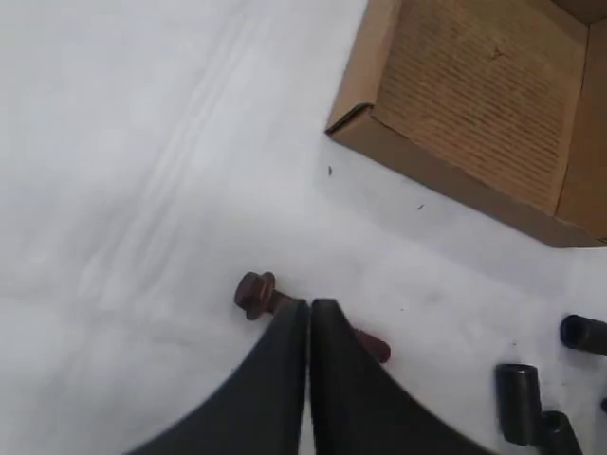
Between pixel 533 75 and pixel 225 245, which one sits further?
pixel 533 75

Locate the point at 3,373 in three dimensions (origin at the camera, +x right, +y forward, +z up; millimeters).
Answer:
(-107, 167, -59)

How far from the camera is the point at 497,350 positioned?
0.242 meters

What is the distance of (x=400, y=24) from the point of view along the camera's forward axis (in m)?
0.249

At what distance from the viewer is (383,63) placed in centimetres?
19.6

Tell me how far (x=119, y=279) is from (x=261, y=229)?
6.1 centimetres

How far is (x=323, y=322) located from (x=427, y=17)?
211mm

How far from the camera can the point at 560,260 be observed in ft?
0.873

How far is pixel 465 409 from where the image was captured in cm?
23.0

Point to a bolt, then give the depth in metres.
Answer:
(254, 294), 0.189 metres

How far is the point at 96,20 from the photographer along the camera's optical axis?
0.645 feet

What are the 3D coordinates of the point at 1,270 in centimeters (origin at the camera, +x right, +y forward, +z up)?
(-11.0, 17.2, -2.3)

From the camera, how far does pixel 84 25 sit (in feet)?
0.638

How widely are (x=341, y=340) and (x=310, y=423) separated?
0.420 feet

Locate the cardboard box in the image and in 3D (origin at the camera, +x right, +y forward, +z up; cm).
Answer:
[446, 178], at (6.7, 22.3, 1.4)

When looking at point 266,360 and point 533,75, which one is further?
point 533,75

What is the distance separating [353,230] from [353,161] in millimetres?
34

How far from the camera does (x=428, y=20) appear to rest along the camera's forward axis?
10.11 inches

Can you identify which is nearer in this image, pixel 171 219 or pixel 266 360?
pixel 266 360
